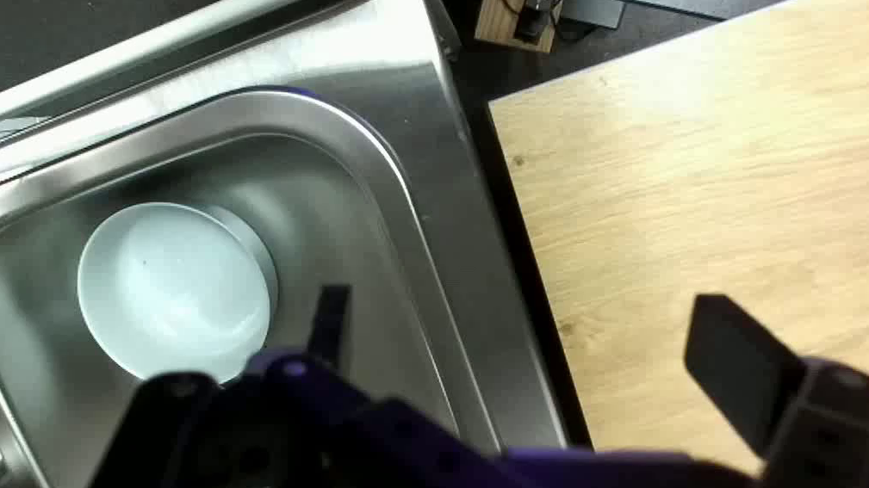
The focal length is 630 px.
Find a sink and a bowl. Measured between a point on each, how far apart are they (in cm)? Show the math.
Sink: pixel (328, 201), depth ≈ 57.8 cm
Bowl: pixel (173, 291), depth ≈ 61.3 cm
Offset in the image plane ≈ 17.5 cm
Depth offset = 61.3 - 57.8 = 3.5 cm
Total distance = √(offset in the image plane² + depth offset²) = √(17.5² + 3.5²) = 17.8 cm
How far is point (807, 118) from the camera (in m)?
0.381
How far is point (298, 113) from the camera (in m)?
0.406
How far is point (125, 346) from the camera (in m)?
0.595
